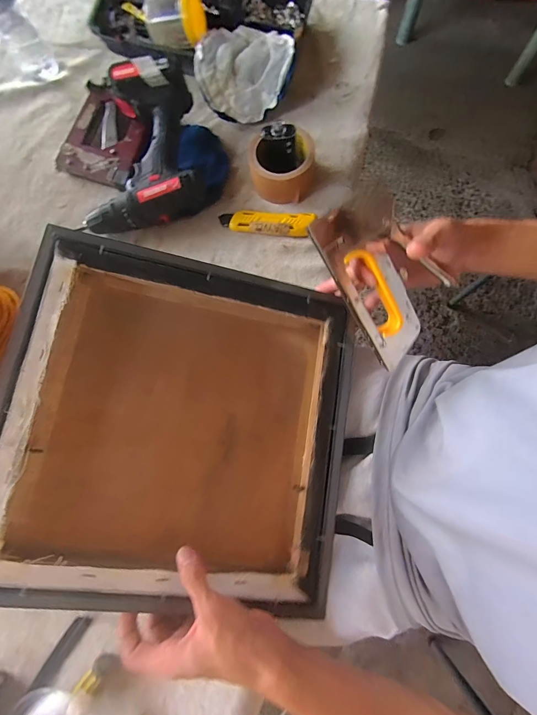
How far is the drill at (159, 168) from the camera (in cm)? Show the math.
Edges: (143, 58), (143, 228)
Physical span ≈ 24.9 cm
Span in the image = 228 - 58 = 170 px
Focal length ≈ 320 px
Distance from the camera = focal length · physical span / span in the image = 320 · 24.9 / 170 = 46.9 cm
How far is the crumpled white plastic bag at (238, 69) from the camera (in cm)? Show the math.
Edges: (193, 61), (293, 61)
Physical span ≈ 15.8 cm
Span in the image = 293 - 193 = 100 px
Distance from the camera = focal length · physical span / span in the image = 320 · 15.8 / 100 = 50.6 cm
